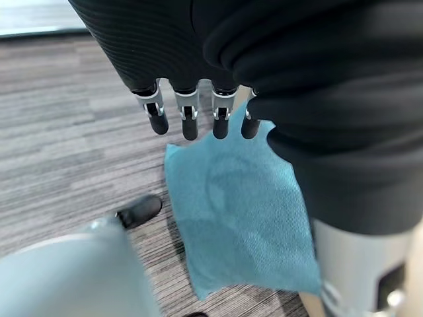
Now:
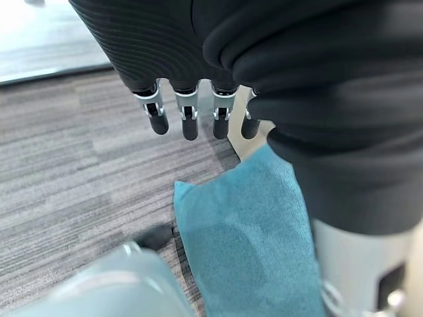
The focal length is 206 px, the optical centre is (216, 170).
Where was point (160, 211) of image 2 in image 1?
[151, 170]
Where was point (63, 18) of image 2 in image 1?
out of view
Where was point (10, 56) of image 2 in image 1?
[16, 12]
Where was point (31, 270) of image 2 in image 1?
[23, 211]
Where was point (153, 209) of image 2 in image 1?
[144, 168]
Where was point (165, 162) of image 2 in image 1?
hidden
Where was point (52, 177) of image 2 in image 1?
[48, 129]
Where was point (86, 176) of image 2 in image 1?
[82, 131]
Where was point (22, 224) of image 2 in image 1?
[17, 169]
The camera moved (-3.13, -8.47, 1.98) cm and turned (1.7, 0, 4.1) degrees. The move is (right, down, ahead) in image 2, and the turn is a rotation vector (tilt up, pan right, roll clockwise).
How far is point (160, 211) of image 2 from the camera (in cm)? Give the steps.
In image 1: (151, 170)
Lens distortion: small
With the camera's turn undone = (151, 170) rotated by (-1.7, 0, -4.1) degrees = (151, 181)
Parallax in y = 181 - 211 = -30 px
Pixels from centre = 181 - 170 = 11 px
Depth = (focal length · move down - pixels from centre · move ahead) / parallax = (206 · (-8.47) - 11 · 1.98) / (-30) = (-1744.82 - 21.78) / (-30) = -1766.6 / (-30) = 58.9 cm
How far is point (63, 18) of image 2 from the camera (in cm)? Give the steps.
In image 1: out of view, so can't triangulate
Depth ≈ 76.5 cm
